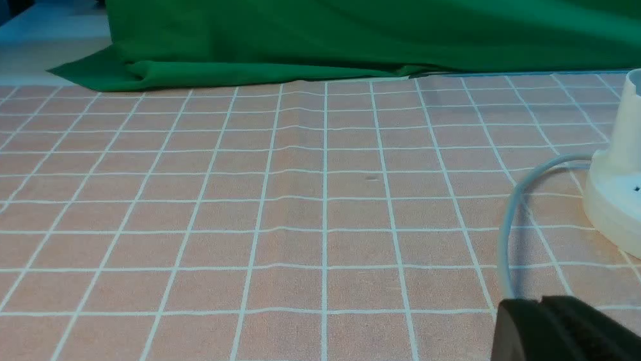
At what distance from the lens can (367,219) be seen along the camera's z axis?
41.0 centimetres

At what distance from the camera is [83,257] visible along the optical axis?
38.2 cm

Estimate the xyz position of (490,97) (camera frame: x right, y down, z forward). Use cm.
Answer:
(16.8, -8.2, 57.5)

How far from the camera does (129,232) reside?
40.3 centimetres

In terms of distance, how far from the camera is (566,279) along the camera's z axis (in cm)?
35.0

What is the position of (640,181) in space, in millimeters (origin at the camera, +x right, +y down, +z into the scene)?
(210, 1, 381)

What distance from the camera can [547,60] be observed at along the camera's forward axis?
0.618 meters

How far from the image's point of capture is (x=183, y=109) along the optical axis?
57.1 centimetres

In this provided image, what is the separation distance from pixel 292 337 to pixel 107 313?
0.112m

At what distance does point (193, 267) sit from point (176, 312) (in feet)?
0.128

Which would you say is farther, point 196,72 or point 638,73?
point 196,72

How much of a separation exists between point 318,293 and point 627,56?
461mm

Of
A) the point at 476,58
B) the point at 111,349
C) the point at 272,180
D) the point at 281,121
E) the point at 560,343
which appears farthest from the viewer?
the point at 476,58

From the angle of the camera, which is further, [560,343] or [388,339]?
[388,339]

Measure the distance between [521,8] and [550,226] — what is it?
290 millimetres

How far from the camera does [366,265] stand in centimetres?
36.7

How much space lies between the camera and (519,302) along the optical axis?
11.1cm

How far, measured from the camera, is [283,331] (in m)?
0.321

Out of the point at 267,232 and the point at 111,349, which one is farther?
the point at 267,232

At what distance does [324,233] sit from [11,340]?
198 mm

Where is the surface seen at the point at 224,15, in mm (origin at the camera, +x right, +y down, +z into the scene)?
(-99, -171, 606)

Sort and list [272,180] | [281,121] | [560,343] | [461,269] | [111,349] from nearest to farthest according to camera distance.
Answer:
[560,343] → [111,349] → [461,269] → [272,180] → [281,121]

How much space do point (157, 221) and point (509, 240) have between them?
9.64 inches
